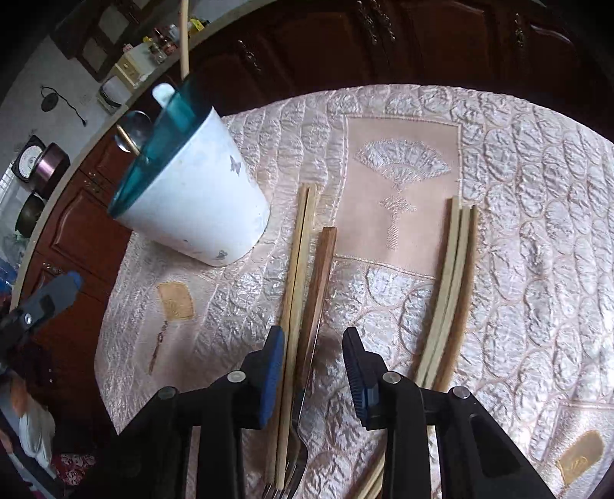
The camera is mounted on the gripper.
From the camera, how far is the surface at (178, 162) (centimeters)? Roughly is fine. 11
Between the fork near (300, 397) and the surface at (344, 192), which is further from where the shot was taken? surface at (344, 192)
Which sits further from the lens, the surface at (265, 352) or the surface at (459, 259)? surface at (459, 259)
Range to the surface at (491, 409) (centimeters)? Roughly is fine. 8
From the camera, how far is the surface at (179, 177) (centimeters)? Roughly is fine. 12
Give me the range from the camera to the surface at (454, 243). I need it in centimeters. Roughly is fine. 13
